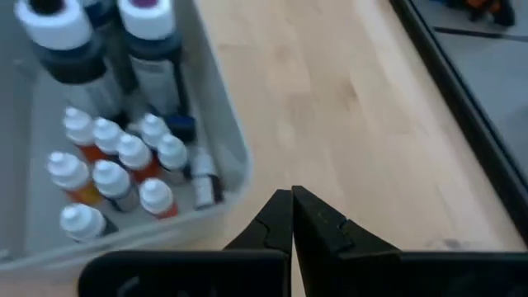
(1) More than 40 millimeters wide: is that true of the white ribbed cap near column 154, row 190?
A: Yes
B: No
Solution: B
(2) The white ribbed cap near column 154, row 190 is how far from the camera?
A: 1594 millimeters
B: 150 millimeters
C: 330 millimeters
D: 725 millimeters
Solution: B
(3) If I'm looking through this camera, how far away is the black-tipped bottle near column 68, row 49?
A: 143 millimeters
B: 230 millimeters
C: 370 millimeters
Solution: A
